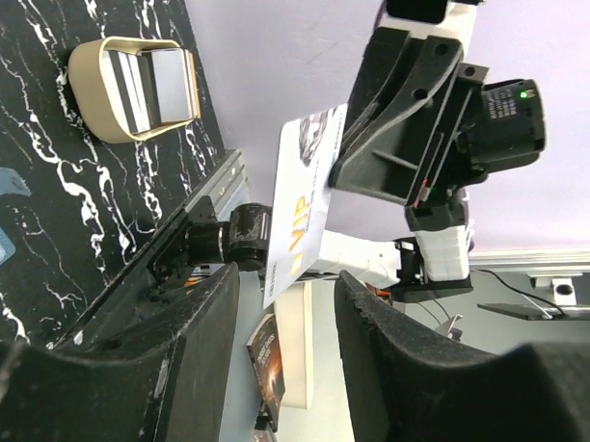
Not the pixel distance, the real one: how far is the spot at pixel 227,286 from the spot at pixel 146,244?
14.9 inches
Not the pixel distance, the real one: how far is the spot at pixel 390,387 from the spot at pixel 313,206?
5.0 inches
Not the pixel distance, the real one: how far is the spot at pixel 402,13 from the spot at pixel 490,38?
16.8 inches
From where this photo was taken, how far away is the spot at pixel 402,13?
9.7 inches
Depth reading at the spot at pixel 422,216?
14.2 inches
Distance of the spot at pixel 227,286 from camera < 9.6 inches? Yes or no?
Yes
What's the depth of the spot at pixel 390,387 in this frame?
2.5 inches
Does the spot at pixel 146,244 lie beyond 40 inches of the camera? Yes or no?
No
